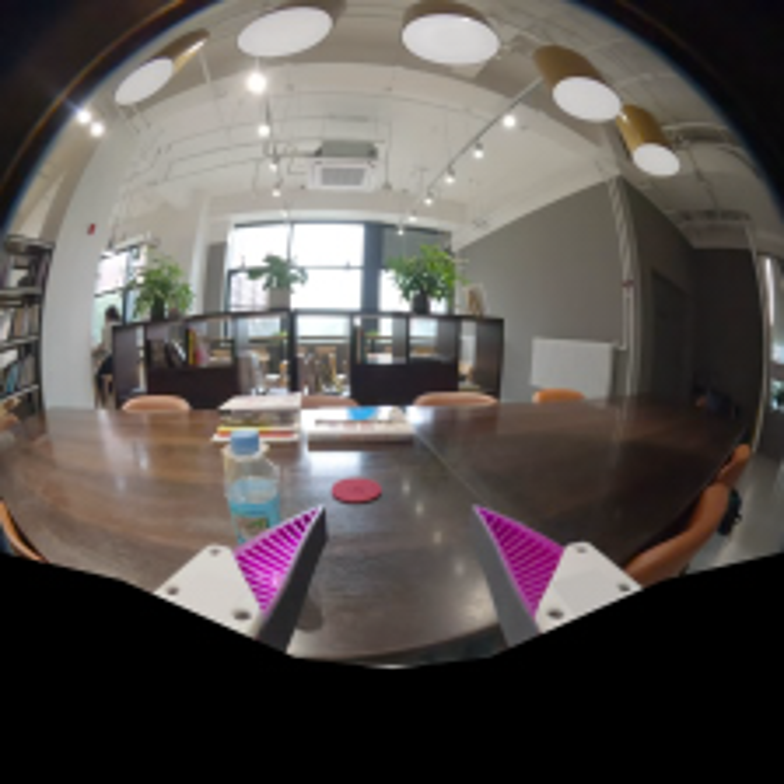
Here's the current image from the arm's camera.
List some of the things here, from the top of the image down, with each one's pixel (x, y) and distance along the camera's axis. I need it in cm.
- white air conditioner: [348, 166]; 297.5 cm
- green potted plant: [432, 274]; 204.6 cm
- green potted plant: [274, 274]; 193.0 cm
- green potted plant: [159, 285]; 156.7 cm
- white board: [586, 369]; 308.8 cm
- orange chair: [145, 404]; 99.0 cm
- book: [365, 421]; 86.5 cm
- clear plastic water bottle: [250, 477]; 27.7 cm
- red round coaster: [351, 491]; 51.3 cm

